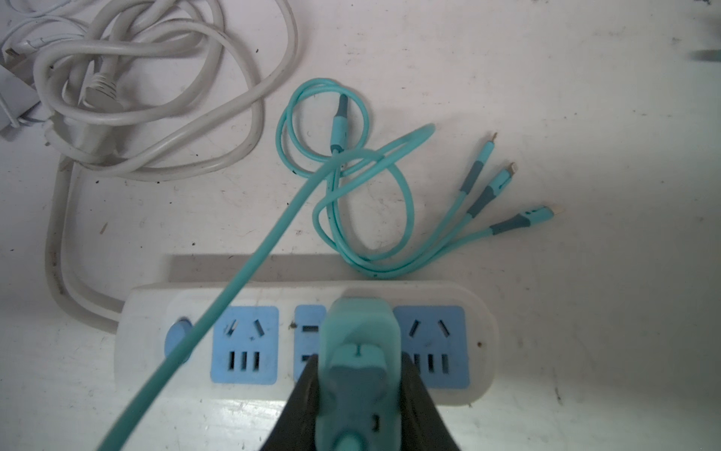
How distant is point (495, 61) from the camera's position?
0.16 m

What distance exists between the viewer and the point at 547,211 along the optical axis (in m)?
0.14

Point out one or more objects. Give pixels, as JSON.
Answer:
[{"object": "teal plug", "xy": [359, 343]}, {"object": "strip", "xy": [478, 312]}]

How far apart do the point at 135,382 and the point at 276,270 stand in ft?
0.25

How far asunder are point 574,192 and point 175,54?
26.4 cm

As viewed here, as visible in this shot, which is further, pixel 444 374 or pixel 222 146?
pixel 222 146

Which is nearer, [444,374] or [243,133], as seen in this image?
[444,374]

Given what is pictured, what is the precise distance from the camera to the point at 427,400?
6.4 centimetres

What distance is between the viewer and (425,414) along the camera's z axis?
2.37 inches

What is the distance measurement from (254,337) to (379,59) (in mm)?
166

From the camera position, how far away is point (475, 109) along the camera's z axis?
6.02 inches

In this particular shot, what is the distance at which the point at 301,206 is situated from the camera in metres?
0.15

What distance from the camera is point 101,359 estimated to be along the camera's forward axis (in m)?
0.15

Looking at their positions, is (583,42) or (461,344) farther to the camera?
(583,42)

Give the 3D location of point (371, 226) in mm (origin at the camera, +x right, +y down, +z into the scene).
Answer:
(7, 3, 148)

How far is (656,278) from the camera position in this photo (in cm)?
13.4

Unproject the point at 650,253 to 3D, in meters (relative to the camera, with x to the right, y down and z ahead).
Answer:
(0.156, 0.016, 0.135)

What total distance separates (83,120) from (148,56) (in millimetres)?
58
